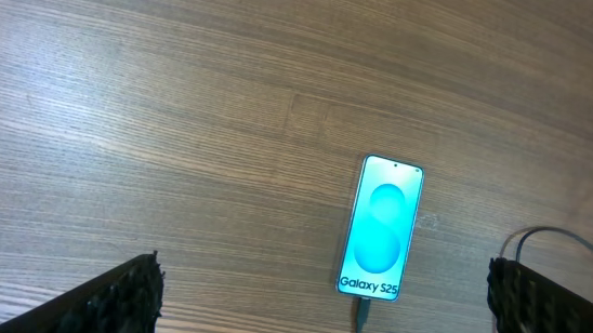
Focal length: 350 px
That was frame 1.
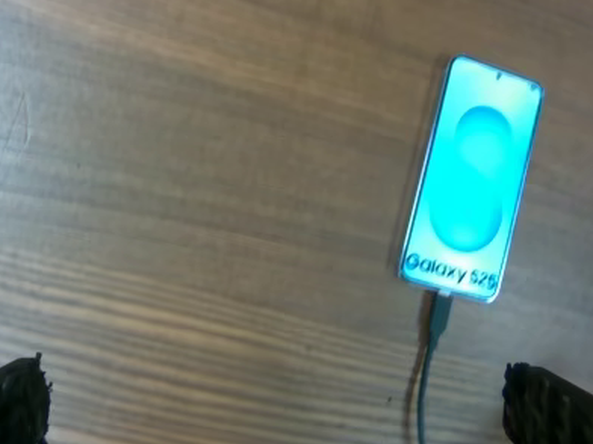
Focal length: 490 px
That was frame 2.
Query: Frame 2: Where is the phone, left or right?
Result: right
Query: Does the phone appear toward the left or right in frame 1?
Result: right
